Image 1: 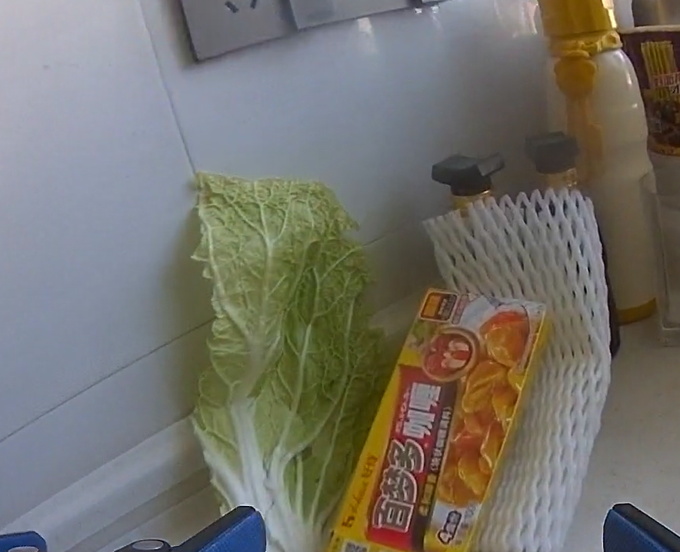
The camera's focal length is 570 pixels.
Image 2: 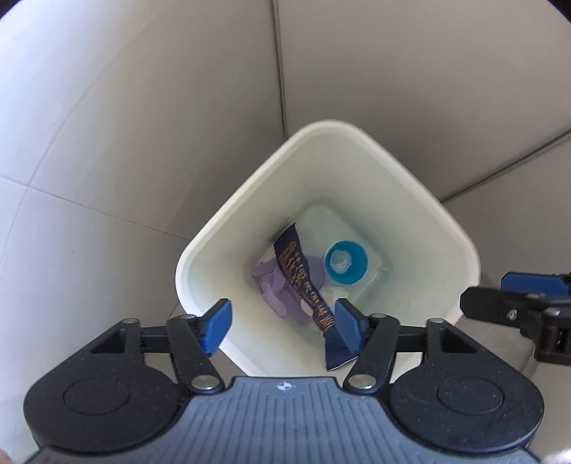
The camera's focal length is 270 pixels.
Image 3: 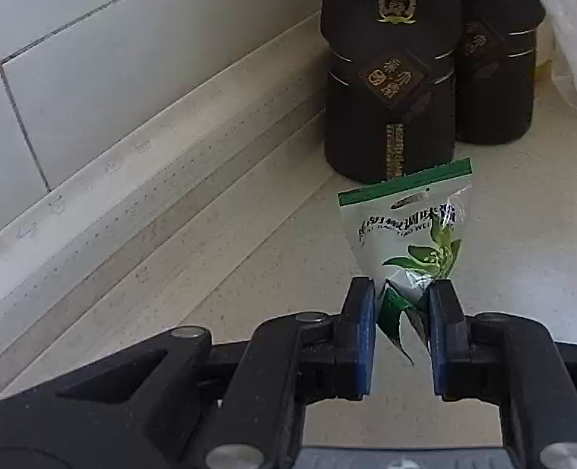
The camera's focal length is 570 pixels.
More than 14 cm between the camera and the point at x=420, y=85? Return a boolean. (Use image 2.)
True

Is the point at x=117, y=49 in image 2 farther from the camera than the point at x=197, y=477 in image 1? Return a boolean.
False

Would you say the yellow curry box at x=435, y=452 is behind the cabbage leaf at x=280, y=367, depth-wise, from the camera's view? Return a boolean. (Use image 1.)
False

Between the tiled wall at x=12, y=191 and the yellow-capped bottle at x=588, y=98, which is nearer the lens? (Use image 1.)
The tiled wall

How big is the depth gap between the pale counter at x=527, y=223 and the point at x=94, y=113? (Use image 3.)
4.4 cm

